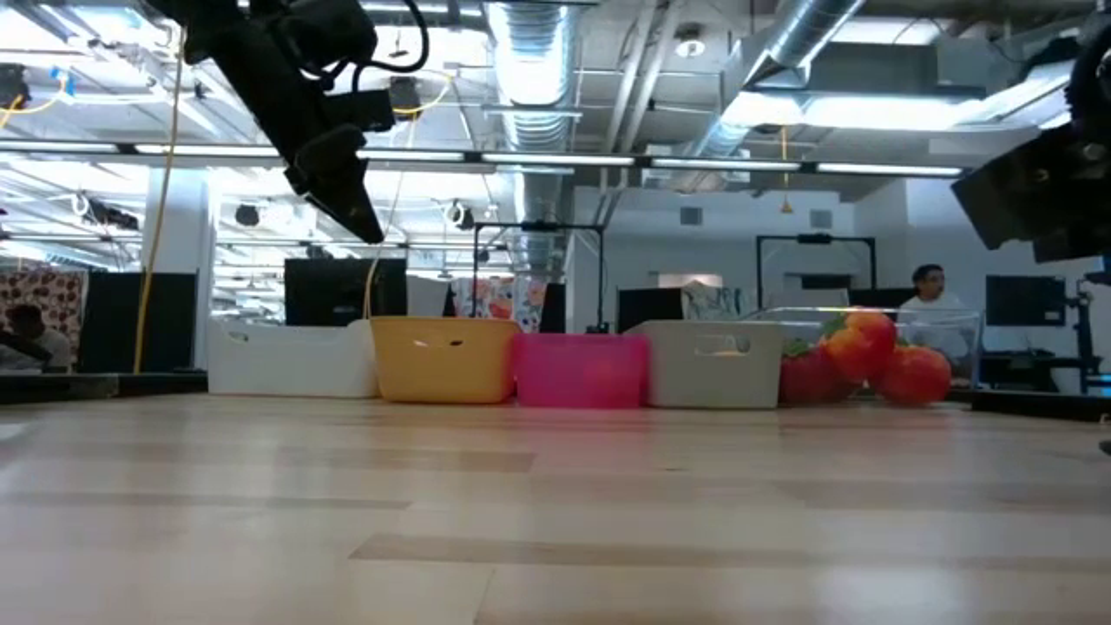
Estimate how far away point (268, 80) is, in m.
0.476
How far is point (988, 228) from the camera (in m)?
0.223
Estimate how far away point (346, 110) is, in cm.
50.5
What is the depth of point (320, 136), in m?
0.439
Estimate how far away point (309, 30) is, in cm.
49.1
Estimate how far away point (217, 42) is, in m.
0.464
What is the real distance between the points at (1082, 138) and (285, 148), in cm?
52.0
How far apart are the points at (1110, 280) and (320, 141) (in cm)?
47.6
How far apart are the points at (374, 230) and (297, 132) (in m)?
0.103
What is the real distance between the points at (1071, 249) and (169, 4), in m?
0.637
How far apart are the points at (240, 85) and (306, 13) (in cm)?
8.6
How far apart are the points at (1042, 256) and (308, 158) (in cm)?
46.6
